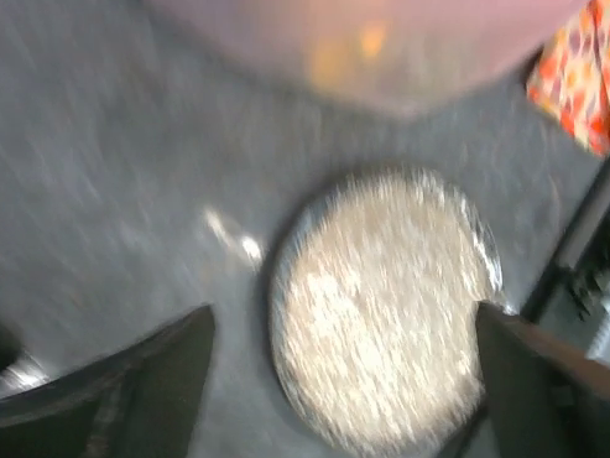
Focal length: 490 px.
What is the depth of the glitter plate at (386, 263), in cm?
47.0
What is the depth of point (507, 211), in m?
0.566
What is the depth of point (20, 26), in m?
0.322
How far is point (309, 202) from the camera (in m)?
0.434
